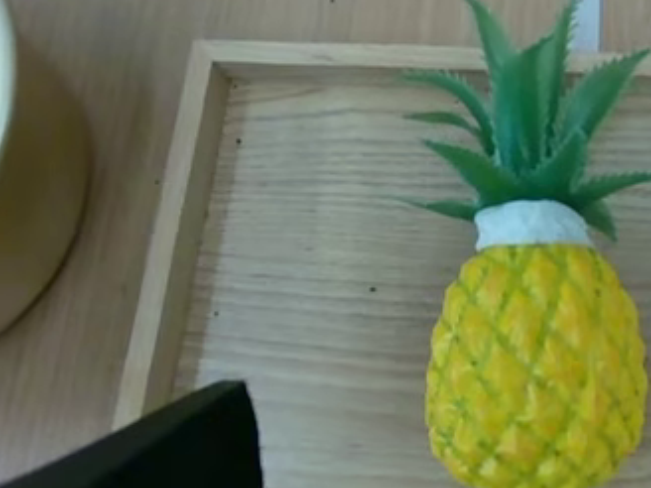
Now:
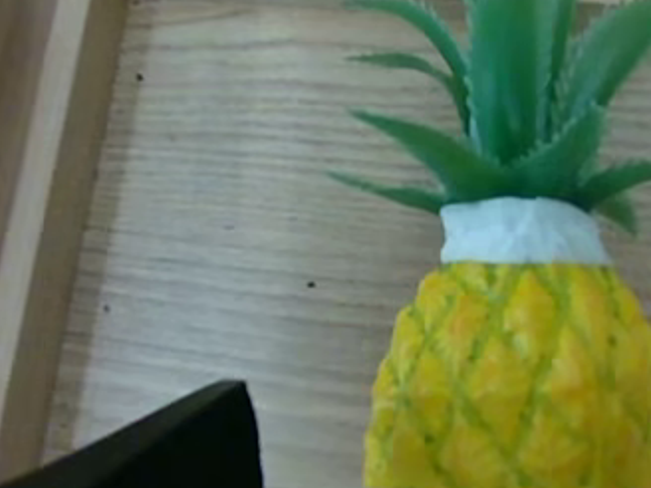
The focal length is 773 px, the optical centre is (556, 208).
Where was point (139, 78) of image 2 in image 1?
[239, 141]
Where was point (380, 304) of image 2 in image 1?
[424, 302]
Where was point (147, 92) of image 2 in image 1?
[245, 151]
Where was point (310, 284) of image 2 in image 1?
[372, 289]
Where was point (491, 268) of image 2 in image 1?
[512, 248]
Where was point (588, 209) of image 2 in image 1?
[578, 210]
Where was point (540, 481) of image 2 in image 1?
[552, 382]
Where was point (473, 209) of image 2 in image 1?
[498, 210]
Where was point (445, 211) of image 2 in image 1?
[478, 215]
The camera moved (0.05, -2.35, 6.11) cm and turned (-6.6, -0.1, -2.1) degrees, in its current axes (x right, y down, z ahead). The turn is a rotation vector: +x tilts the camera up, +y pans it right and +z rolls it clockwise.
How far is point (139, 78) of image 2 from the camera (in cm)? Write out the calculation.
Same point in image 1: (239, 141)
Lens distortion: small
Without the rotation = (239, 141) rotated by (6.6, 0.1, 2.1) degrees = (239, 38)
Shift in x = 239 − 139 = 100 px
Pixels from centre = 239 − 556 = -317 px
Depth = (focal length × move right − pixels from centre × move ahead) ÷ shift = (773 × 0.05 − (-317) × 6.11) ÷ 100 = (38.65 − (-1936.87)) ÷ 100 = 1975.52 ÷ 100 = 19.8 cm
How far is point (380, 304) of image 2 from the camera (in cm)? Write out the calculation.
Same point in image 1: (424, 302)
Lens distortion: small
Without the rotation = (424, 302) rotated by (6.6, 0.1, 2.1) degrees = (425, 208)
Shift in y = 208 − 304 = -96 px
Pixels from centre = 208 − 208 = 0 px
Depth = (focal length × move down − pixels from centre × move ahead) ÷ shift = (773 × (-2.35) − 0 × 6.11) ÷ (-96) = (-1816.55 − 0) ÷ (-96) = -1816.55 ÷ (-96) = 18.9 cm
